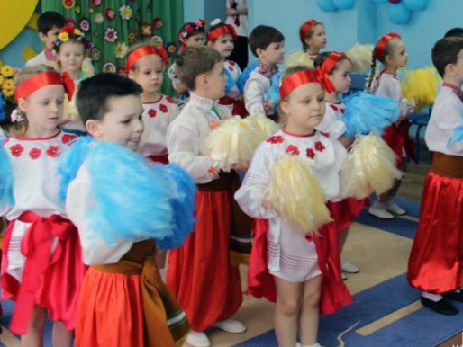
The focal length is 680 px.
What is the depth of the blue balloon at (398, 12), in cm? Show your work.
Opposite edges: (387, 14), (411, 14)
Real size ≈ 25.9 cm
Size in pixels = 411 - 387 = 24 px
Depth = focal length · real size / size in pixels = 680 · 25.9 / 24 = 733.8 cm
